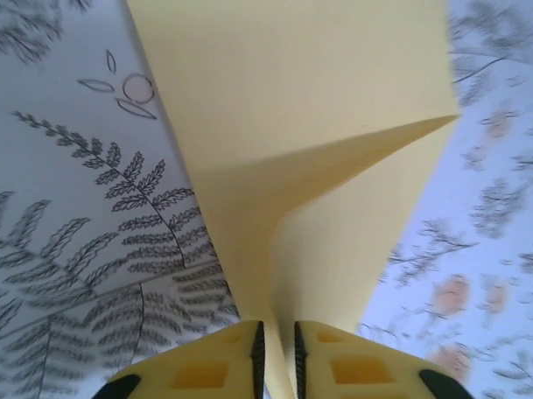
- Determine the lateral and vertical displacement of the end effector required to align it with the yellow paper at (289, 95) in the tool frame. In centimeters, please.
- The gripper should go 0.3 cm to the right and 5.8 cm up.
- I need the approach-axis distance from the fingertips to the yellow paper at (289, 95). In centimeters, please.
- Estimated 3.6 cm.
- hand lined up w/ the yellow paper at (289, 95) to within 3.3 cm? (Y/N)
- N
